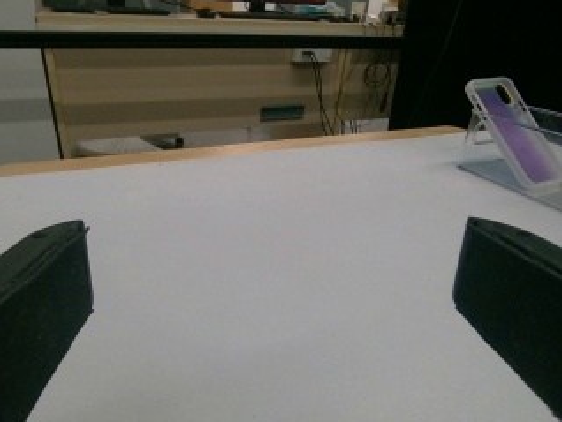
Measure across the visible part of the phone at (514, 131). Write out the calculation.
Real size ≈ 15.5 cm
Edge pixels: (483, 79), (550, 190)
Size in the image = √((550 - 483)² + (190 - 79)²) = 130 px
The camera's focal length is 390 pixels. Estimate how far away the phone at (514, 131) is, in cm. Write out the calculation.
Distance from the camera = focal length × real size / size in the image = 390 × 15.5 / 130 = 46.5 cm
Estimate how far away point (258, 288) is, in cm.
26.3
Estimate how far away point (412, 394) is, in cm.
19.4
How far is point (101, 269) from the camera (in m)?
0.28
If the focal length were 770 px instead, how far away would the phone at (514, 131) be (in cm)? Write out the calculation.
Distance from the camera = focal length × real size / size in the image = 770 × 15.5 / 130 = 91.8 cm
